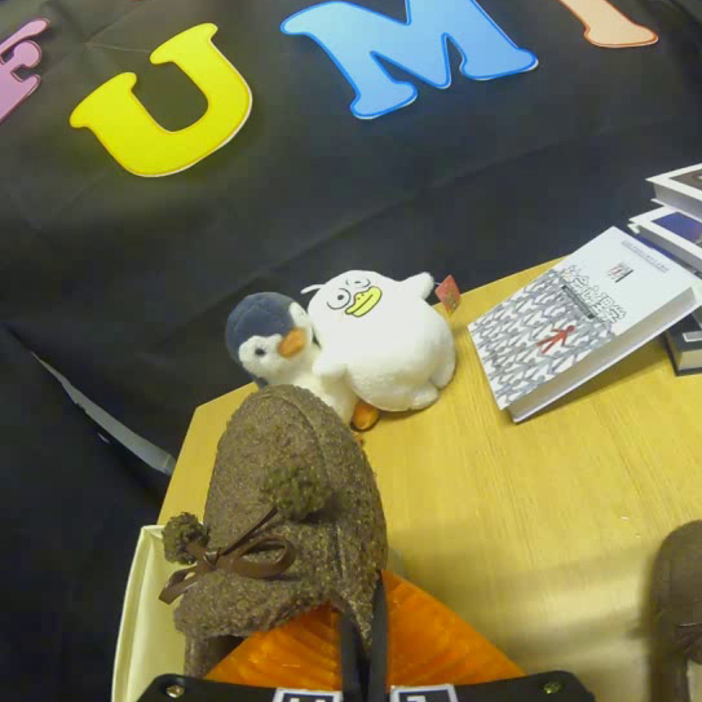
- Could you figure out which of the patterned book located at x=613, y=295 and the brown woolly shoe located at x=239, y=603 is farther away?
- the patterned book
- Let's figure out how wide the white plush located at x=383, y=334 is. In centimetres, please.
- 15 cm
- how far apart the white plush located at x=383, y=334 and the patterned book located at x=613, y=295
In centimetres, please.
- 25 cm
